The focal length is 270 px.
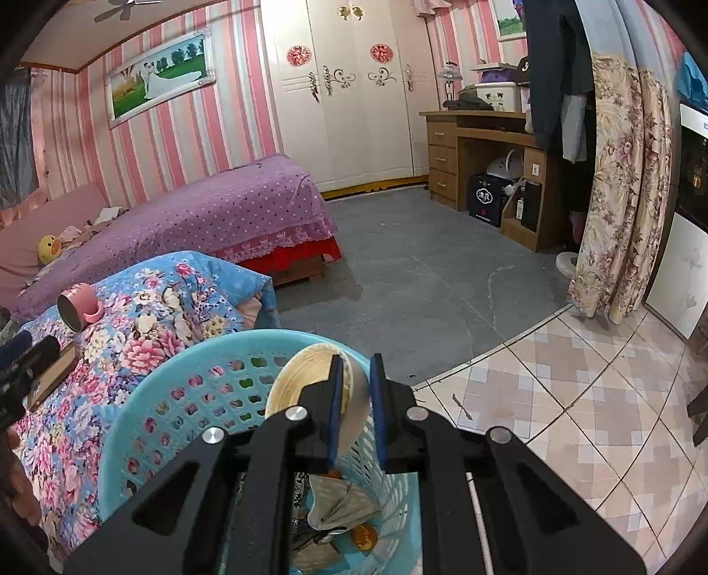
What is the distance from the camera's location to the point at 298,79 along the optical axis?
1748mm

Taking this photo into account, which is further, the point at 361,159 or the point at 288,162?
the point at 361,159

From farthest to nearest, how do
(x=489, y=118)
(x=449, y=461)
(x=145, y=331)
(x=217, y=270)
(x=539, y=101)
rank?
1. (x=489, y=118)
2. (x=539, y=101)
3. (x=217, y=270)
4. (x=145, y=331)
5. (x=449, y=461)

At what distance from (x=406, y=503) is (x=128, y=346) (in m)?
0.323

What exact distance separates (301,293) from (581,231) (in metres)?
1.495

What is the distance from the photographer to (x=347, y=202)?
7.532ft

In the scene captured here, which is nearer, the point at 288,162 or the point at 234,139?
the point at 288,162

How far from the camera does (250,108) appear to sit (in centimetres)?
221.2

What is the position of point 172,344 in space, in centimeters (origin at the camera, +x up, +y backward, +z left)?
(-6.8, -28.6, 23.1)

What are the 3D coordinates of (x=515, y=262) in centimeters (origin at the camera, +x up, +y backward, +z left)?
(14.2, -118.8, -80.0)

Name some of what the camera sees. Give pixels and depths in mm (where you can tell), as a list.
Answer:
- basket (176, 398): 206 mm
- wooden desk (478, 132): 1320 mm
- cream paper bowl (301, 376): 139 mm
- flowered curtain (628, 186)

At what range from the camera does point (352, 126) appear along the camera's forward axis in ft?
6.919

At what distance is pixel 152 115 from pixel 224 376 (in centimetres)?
320.9

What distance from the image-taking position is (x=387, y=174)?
244.4cm

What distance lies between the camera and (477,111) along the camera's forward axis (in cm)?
125.2

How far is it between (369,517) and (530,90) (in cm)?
144.2

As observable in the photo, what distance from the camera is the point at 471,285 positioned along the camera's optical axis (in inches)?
42.85

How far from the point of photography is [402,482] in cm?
14.2
